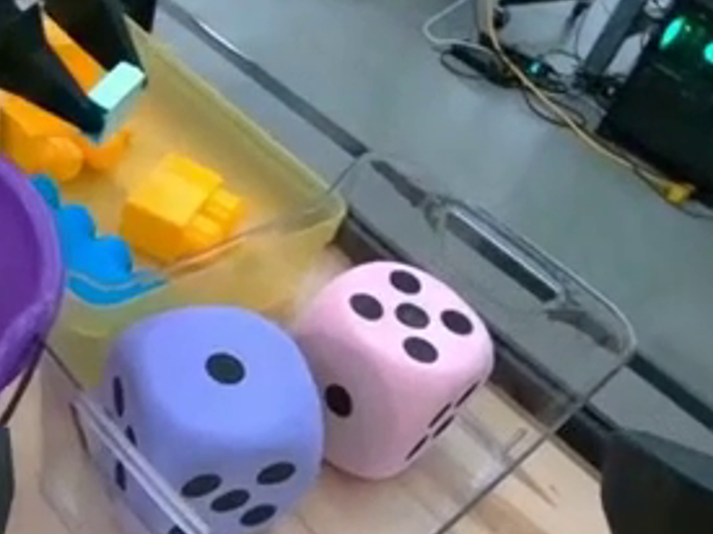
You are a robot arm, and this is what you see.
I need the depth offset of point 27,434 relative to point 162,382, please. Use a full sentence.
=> Measured from the camera, point 27,434 sits behind point 162,382 by 6cm.
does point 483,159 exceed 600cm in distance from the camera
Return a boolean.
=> False
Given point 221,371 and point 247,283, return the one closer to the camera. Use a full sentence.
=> Of point 247,283 and point 221,371, the one nearer the lens is point 221,371.
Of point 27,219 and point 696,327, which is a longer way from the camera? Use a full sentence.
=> Between point 27,219 and point 696,327, the object deeper in the scene is point 696,327.
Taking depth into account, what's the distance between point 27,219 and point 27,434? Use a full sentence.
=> Point 27,434 lies at a distance from point 27,219 of about 13cm.
